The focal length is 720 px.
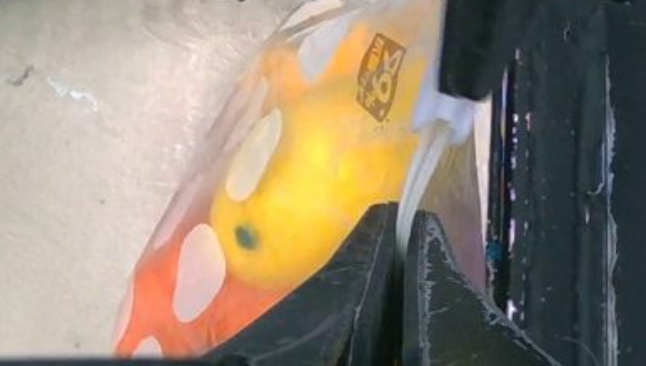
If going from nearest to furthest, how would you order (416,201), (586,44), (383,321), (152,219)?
(383,321) → (416,201) → (152,219) → (586,44)

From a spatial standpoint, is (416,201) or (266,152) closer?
(416,201)

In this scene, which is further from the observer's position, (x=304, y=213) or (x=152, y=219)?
(x=152, y=219)

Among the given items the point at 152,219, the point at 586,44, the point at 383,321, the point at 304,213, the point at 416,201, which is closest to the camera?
the point at 383,321

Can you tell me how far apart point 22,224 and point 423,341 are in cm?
33.5

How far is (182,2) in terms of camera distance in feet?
1.345

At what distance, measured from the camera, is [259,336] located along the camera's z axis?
0.284 feet

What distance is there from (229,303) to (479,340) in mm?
136

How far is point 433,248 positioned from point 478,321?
29 mm

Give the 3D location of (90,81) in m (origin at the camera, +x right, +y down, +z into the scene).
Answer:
(-0.119, -0.054, 0.396)

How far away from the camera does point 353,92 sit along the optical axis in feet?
0.613

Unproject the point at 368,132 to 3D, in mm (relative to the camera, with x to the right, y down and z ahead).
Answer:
(12, -13, 185)

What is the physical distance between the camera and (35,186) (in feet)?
1.257

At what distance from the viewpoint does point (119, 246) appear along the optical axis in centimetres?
38.4

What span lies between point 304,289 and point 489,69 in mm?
39

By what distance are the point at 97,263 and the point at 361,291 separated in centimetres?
30.4

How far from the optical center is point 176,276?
0.232 meters

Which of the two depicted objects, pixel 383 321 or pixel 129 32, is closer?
pixel 383 321

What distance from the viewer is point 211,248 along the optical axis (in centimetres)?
21.8

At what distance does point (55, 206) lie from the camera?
1.256ft

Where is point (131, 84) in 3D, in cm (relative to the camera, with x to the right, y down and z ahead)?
(-10.0, -5.3, 39.8)

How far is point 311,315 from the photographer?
0.306ft

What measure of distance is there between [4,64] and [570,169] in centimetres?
31.4
